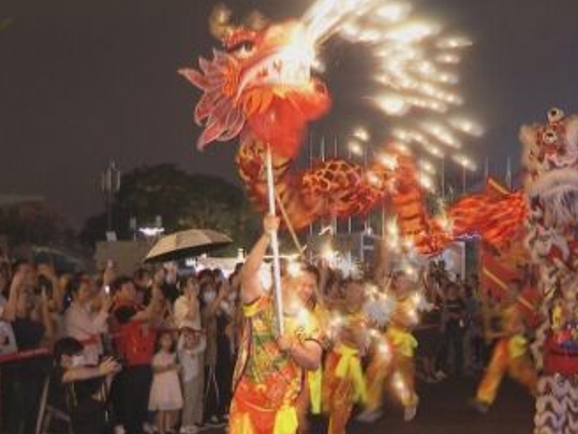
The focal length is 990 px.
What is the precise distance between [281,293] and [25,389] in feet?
9.80

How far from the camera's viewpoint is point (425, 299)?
15.0 meters

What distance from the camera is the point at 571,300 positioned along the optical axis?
8358 millimetres

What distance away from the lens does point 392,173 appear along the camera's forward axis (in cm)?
1252

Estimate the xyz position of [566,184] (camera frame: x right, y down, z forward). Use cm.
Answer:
(242, -29, 850)

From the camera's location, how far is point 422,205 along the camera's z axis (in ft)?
42.9

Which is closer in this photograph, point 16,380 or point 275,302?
point 275,302

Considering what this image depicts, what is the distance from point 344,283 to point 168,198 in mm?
34653

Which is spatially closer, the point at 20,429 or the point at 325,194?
the point at 20,429

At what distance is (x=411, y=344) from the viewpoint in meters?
10.1

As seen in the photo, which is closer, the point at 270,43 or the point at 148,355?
the point at 270,43

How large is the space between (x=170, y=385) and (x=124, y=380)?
0.50 metres

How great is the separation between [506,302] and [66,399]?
219 inches

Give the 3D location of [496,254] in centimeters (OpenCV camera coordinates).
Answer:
(271, 49, 1281)

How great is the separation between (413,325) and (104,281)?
3144mm

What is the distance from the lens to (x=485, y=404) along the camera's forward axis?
1069cm

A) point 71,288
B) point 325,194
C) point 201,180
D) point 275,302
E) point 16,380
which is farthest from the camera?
point 201,180

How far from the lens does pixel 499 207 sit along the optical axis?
11982mm

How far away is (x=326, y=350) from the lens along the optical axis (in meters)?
8.81

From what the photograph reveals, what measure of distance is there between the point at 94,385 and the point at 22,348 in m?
0.80

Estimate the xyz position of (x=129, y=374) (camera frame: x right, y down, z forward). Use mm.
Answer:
(-1395, 1387, 8807)

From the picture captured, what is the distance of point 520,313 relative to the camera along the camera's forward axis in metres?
10.3

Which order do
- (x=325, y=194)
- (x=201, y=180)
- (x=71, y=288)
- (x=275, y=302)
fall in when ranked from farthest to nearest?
(x=201, y=180) > (x=325, y=194) > (x=71, y=288) > (x=275, y=302)
